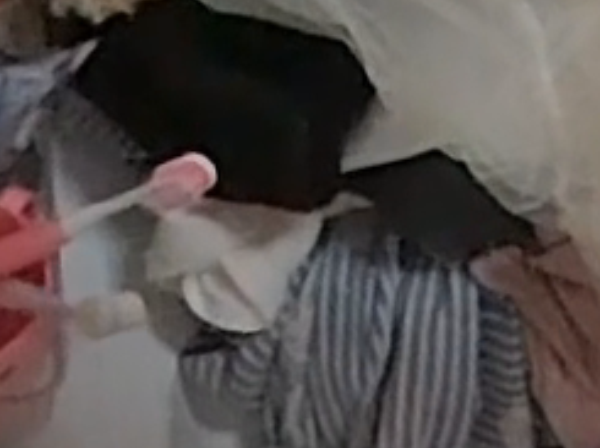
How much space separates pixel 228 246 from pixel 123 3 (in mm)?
125

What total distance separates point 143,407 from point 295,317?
0.104 metres

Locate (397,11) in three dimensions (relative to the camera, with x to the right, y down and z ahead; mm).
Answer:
(36, -80, 532)

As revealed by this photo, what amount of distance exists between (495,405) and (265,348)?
0.110 meters

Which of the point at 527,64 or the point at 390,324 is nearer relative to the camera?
the point at 527,64

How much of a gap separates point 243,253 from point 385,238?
0.065 metres

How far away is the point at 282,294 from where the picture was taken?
66.4 cm

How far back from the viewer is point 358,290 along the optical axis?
654mm

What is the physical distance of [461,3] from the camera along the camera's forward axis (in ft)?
1.742

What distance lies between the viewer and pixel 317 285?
661mm

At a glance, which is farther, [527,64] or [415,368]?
[415,368]

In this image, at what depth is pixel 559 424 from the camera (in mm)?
657

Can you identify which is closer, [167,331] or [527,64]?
[527,64]

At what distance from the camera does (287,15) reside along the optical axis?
0.545 metres

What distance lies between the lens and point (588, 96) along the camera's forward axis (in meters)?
0.538

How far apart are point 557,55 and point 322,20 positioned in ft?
0.299

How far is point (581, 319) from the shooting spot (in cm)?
62.4

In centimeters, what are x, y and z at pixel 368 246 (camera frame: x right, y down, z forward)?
(3.1, 1.0, 64.8)

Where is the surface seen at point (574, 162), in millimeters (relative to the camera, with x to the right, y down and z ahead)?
(106, -23, 547)

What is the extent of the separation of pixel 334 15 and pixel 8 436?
0.224 meters

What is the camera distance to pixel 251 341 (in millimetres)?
681
